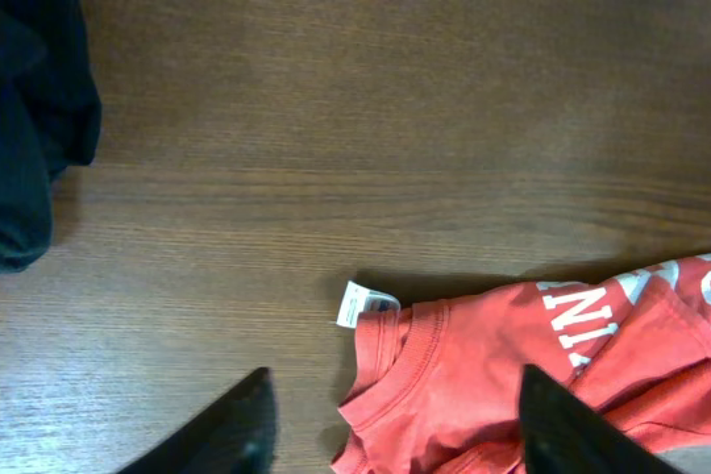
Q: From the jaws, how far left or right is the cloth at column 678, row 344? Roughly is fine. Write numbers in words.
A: one hundred ninety-one millimetres to the right
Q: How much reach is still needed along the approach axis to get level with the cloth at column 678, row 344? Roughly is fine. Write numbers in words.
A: one hundred fifty-nine millimetres
